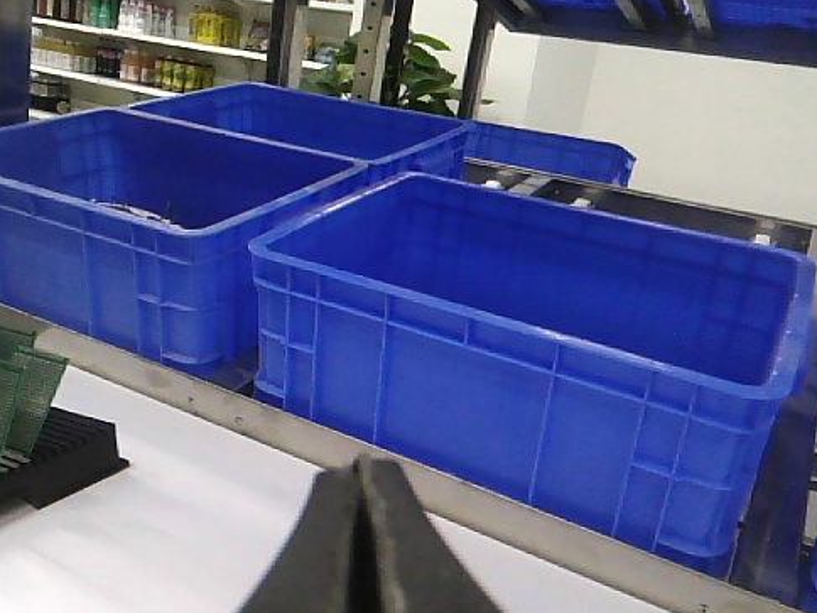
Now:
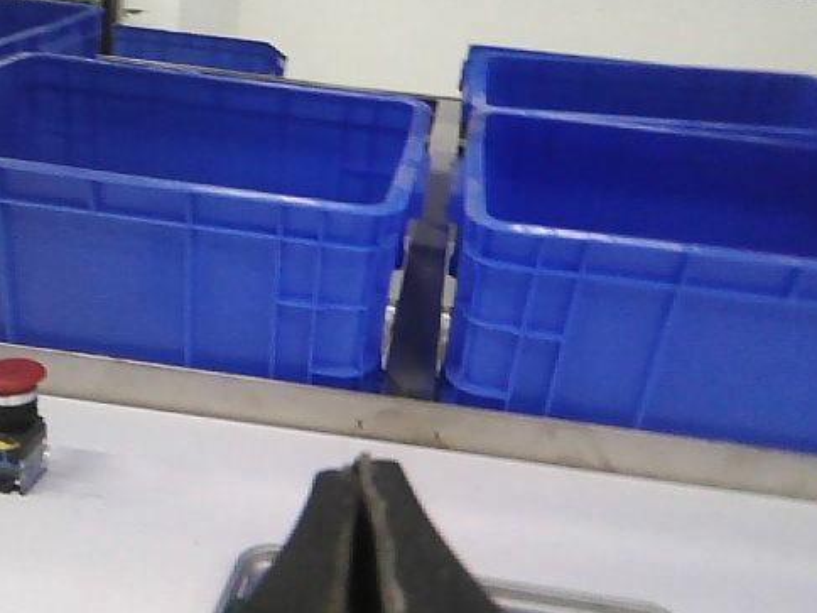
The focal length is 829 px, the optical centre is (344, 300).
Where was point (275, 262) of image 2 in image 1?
[637, 424]
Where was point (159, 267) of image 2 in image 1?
[518, 405]
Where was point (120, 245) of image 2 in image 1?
[485, 379]
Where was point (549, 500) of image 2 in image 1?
out of view
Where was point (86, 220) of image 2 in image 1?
[459, 352]
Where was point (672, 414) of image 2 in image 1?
out of view
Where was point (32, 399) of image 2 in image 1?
hidden
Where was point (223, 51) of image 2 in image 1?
[571, 151]
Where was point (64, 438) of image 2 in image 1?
hidden
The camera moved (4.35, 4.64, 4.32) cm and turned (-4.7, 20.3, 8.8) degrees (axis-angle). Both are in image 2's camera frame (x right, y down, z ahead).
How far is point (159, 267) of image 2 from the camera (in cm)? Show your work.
Same point in image 1: (518, 405)
Lens distortion: small
Without the rotation = (518, 405) rotated by (4.7, -20.3, -8.8) degrees = (230, 330)
Disparity in x = 230 - 159 = 71 px
Pixels from centre = 230 - 344 = -114 px
Depth = (focal length × move right - pixels from centre × move ahead) / disparity = (829 × 4.35 - (-114) × 4.32) / 71 = (3606.15 - (-492.48)) / 71 = 4098.63 / 71 = 57.7 cm
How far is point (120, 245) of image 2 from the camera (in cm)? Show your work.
Same point in image 1: (485, 379)
Lens distortion: small
Without the rotation = (485, 379) rotated by (4.7, -20.3, -8.8) degrees = (194, 311)
Disparity in x = 194 - 120 = 74 px
Pixels from centre = 194 - 344 = -150 px
Depth = (focal length × move right - pixels from centre × move ahead) / disparity = (829 × 4.35 - (-150) × 4.32) / 74 = (3606.15 - (-648)) / 74 = 4254.15 / 74 = 57.5 cm
